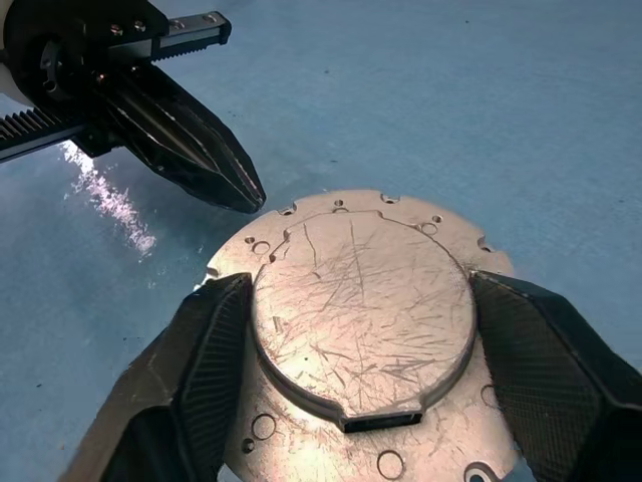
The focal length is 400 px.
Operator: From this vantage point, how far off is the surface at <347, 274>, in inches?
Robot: 4.0 inches
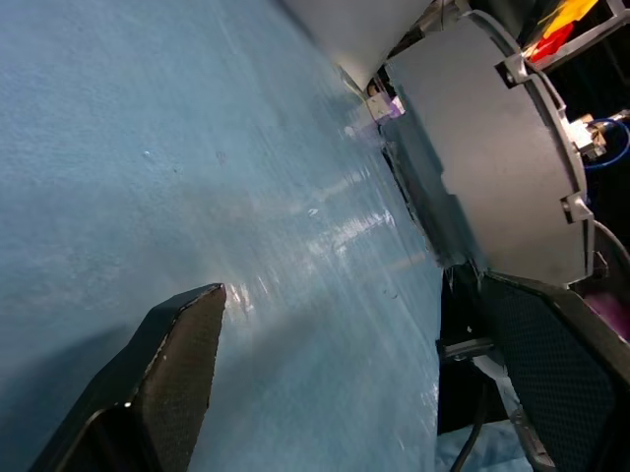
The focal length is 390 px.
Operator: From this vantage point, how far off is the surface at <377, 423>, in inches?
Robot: 7.8 inches
